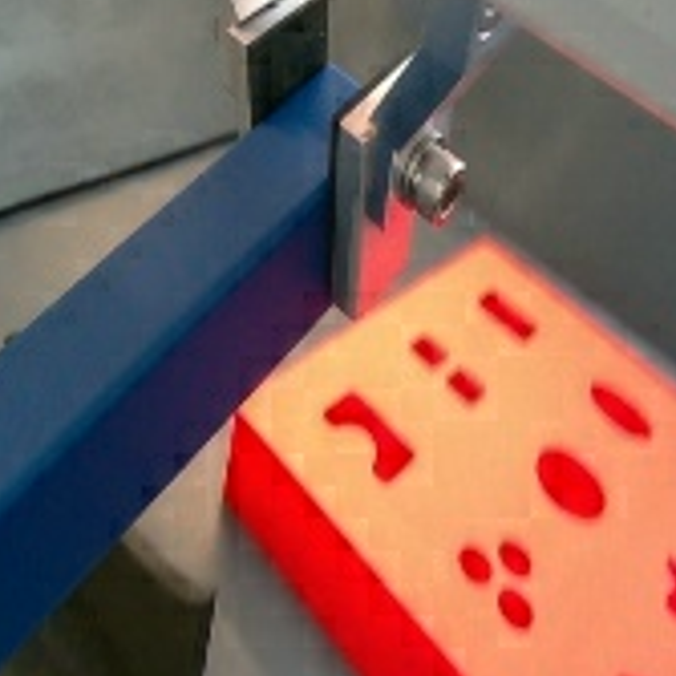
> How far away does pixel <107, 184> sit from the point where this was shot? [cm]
46
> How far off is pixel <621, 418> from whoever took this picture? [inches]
15
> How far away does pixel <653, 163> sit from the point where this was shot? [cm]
50
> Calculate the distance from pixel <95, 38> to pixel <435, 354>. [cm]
32
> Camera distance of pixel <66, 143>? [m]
0.44
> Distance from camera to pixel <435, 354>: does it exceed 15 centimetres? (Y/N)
Y
